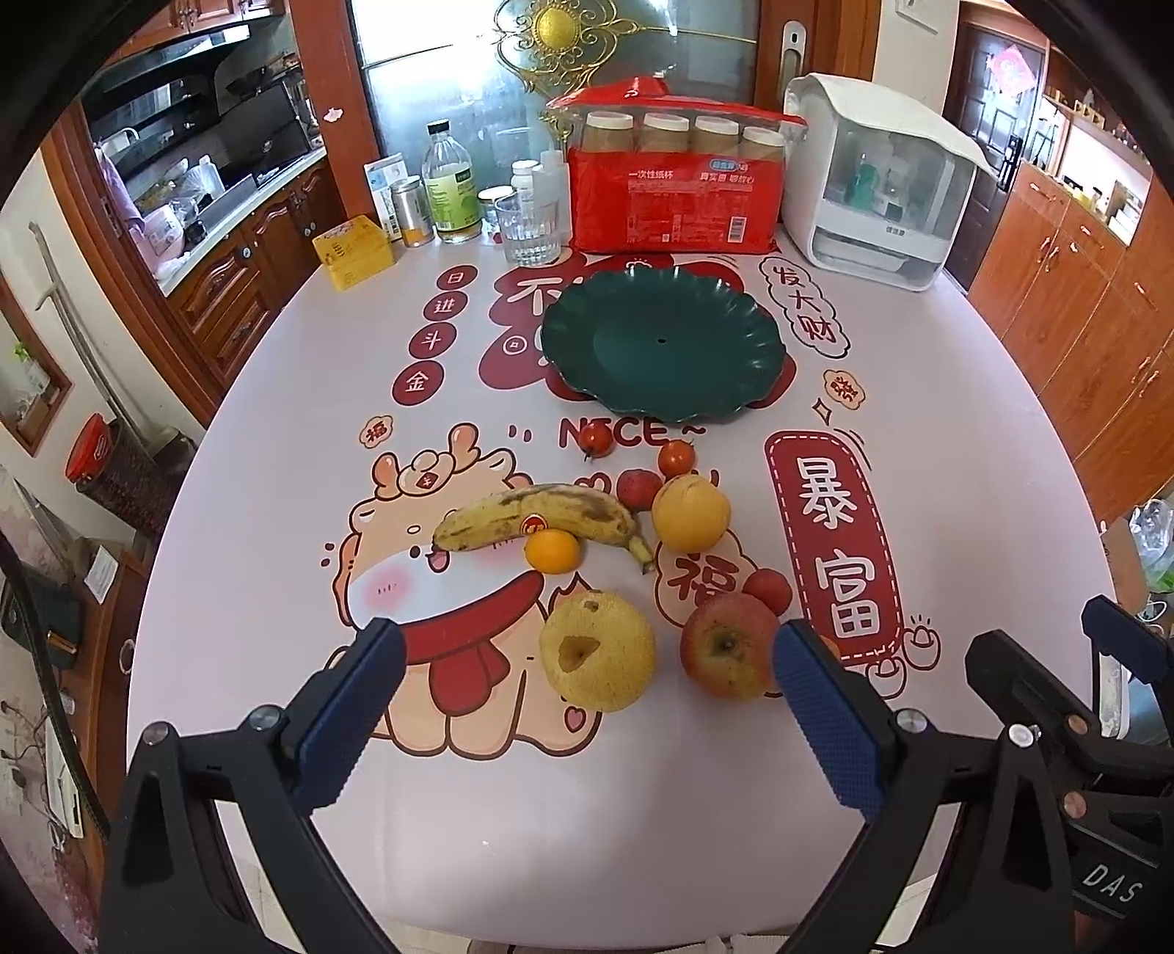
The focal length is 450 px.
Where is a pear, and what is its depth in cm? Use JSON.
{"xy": [599, 652], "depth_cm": 23.0}
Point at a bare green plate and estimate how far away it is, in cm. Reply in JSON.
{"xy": [661, 346], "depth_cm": 42.2}
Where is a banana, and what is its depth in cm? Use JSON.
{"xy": [541, 508], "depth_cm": 30.5}
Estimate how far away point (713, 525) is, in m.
0.285
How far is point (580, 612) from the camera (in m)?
0.243
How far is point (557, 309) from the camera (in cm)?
43.5
